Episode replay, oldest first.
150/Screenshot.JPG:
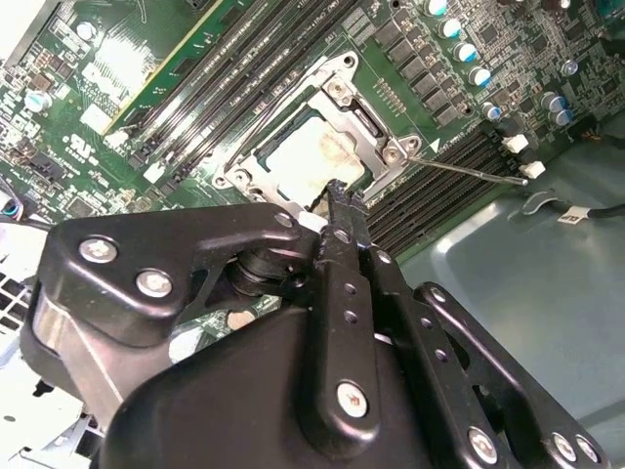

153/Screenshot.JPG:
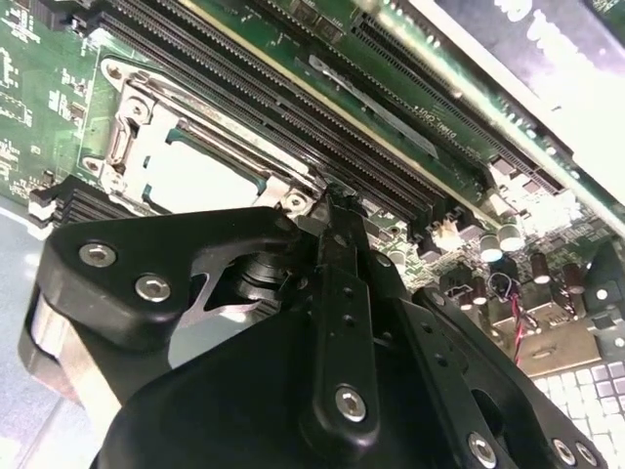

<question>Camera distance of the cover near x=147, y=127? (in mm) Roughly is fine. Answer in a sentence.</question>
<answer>Its depth is about 145mm.</answer>
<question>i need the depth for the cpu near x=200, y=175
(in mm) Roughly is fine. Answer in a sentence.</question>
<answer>The depth is 157mm.</answer>
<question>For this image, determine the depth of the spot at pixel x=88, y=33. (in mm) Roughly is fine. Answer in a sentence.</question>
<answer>I'd estimate 116mm.</answer>
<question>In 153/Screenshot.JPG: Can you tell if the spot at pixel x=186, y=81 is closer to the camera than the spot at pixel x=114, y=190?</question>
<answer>yes</answer>
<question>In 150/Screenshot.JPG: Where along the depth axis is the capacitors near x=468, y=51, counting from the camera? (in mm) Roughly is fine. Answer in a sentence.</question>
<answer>The camera is 181mm from the capacitors near x=468, y=51.</answer>
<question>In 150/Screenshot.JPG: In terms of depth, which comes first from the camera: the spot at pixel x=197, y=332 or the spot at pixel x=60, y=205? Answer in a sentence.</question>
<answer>The closer one is the spot at pixel x=60, y=205.</answer>
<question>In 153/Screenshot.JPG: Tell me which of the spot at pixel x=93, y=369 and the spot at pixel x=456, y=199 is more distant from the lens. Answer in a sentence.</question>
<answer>That's the spot at pixel x=456, y=199.</answer>
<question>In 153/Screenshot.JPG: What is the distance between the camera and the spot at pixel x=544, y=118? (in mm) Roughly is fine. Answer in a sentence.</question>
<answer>The depth is 51mm.</answer>
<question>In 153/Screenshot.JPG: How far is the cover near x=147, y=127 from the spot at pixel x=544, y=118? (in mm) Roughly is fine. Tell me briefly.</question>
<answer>Just about 134mm.</answer>
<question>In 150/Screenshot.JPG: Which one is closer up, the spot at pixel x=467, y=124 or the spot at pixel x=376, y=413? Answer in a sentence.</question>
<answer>It looks like the spot at pixel x=376, y=413 is nearer.</answer>
